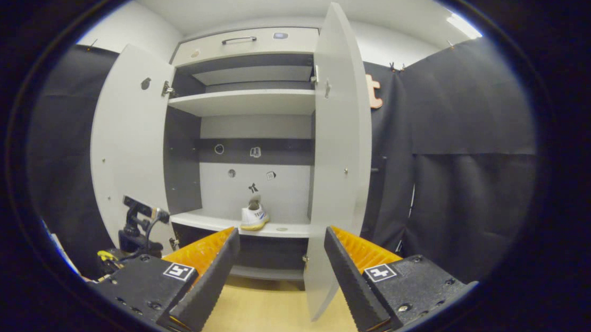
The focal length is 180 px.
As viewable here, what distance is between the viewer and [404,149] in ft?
3.24

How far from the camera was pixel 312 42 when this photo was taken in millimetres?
406

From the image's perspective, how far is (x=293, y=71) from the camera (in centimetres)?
55.8

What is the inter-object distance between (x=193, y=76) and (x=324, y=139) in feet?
1.99

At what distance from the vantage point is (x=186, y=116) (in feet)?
1.78

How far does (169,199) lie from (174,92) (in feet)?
1.38

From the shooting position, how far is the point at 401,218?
101.2 cm

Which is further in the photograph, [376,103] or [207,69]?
[376,103]

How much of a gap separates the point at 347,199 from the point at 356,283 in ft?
0.47

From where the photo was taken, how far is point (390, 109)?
98.3 centimetres

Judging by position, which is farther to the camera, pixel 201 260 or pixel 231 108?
pixel 231 108

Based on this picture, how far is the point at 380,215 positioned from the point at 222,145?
1.08 meters

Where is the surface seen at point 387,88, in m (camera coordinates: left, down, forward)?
(-0.675, -0.618, 0.977)

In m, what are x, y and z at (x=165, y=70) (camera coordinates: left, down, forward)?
(0.402, -0.345, 0.334)

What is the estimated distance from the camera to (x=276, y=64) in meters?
0.49

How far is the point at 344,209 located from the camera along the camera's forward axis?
21.1 centimetres

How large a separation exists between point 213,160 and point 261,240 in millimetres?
476

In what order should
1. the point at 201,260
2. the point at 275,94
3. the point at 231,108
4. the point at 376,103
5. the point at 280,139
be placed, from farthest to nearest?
1. the point at 376,103
2. the point at 280,139
3. the point at 231,108
4. the point at 275,94
5. the point at 201,260

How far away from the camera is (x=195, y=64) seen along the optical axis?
399 mm

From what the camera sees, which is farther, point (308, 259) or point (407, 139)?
point (407, 139)

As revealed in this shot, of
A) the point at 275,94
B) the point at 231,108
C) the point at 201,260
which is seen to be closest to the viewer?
the point at 201,260

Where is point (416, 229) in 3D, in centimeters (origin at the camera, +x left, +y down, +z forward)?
(-86.0, 49.6, 88.8)

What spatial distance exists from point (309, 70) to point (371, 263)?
66.3cm
